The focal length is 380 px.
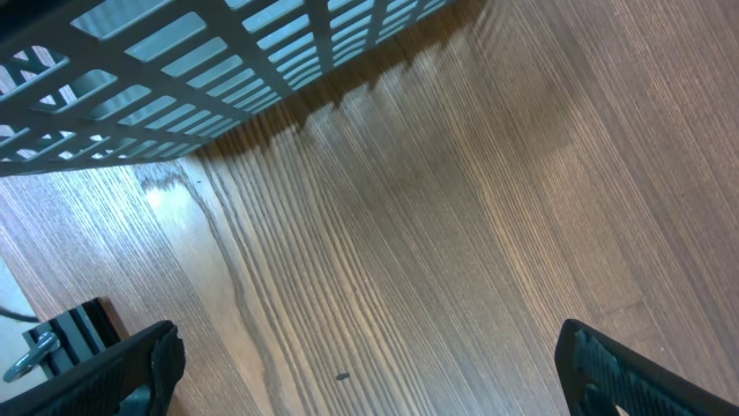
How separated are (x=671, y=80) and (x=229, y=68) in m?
0.388

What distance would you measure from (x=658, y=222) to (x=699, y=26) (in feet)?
0.603

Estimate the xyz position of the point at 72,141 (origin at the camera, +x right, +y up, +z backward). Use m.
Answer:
(-0.130, 0.030, -0.161)

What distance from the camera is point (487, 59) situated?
0.339m

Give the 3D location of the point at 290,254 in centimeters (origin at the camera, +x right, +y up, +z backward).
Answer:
(-7.3, -4.1, -34.3)

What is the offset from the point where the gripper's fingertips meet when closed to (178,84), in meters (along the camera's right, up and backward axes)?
(-0.083, 0.088, -0.067)

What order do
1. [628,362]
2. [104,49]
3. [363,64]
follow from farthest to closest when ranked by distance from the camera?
[363,64] → [104,49] → [628,362]

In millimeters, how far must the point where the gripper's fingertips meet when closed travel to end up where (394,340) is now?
269

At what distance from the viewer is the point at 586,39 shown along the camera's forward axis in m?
0.340

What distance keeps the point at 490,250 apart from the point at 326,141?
18.0 centimetres

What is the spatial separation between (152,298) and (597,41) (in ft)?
1.550

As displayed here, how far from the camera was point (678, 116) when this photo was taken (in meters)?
0.345

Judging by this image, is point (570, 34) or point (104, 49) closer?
point (104, 49)

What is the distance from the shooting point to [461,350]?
0.350 meters

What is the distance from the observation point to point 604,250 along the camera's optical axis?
0.349 meters

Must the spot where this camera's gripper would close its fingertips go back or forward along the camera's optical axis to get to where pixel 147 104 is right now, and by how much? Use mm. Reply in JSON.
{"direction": "forward", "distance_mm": 68}

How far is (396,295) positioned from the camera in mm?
347

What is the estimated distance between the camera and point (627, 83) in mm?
343

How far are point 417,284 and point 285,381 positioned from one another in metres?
0.153

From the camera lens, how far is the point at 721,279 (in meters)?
0.353

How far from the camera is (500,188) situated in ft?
1.131

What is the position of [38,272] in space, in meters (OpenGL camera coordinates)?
(-0.304, -0.057, -0.340)

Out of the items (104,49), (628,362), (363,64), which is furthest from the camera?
(363,64)

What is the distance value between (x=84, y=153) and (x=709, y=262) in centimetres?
49.9

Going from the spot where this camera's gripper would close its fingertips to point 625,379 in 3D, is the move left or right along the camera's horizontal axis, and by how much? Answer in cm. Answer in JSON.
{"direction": "right", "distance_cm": 4.9}

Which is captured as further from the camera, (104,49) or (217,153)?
(217,153)

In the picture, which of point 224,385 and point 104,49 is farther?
point 224,385
